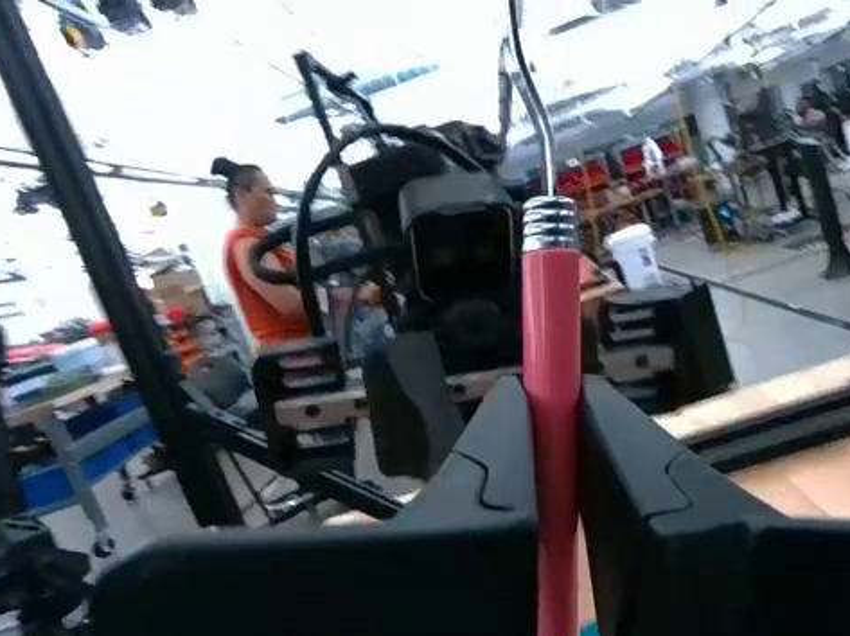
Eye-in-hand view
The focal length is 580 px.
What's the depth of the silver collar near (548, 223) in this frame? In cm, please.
10.0 centimeters
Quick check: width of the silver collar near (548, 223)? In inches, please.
0.4 inches
